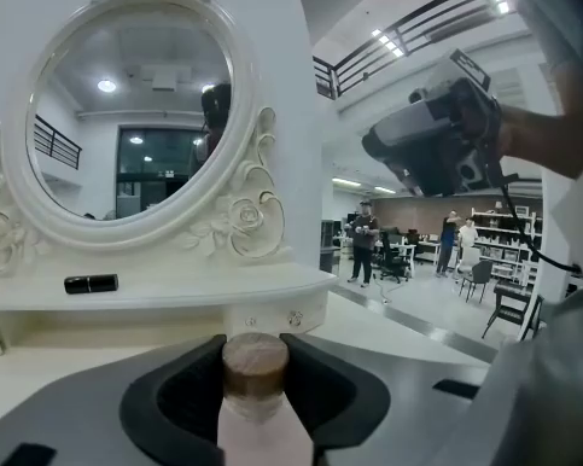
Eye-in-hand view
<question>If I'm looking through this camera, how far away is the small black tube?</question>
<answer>0.14 m</answer>
